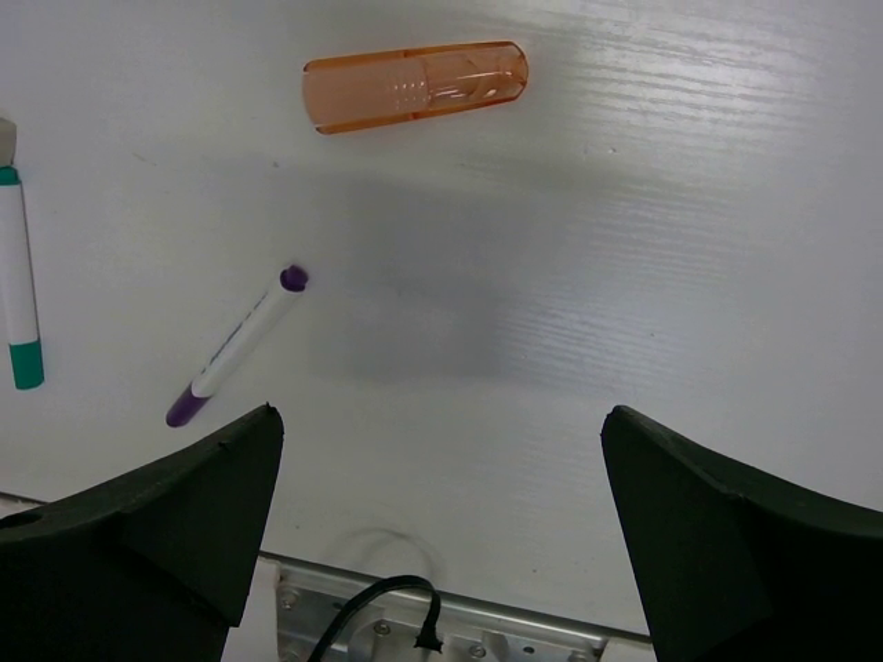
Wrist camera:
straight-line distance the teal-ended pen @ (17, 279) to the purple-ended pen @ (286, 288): 0.15 m
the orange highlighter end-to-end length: 0.08 m
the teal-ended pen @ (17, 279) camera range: 0.27 m
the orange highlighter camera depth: 0.20 m
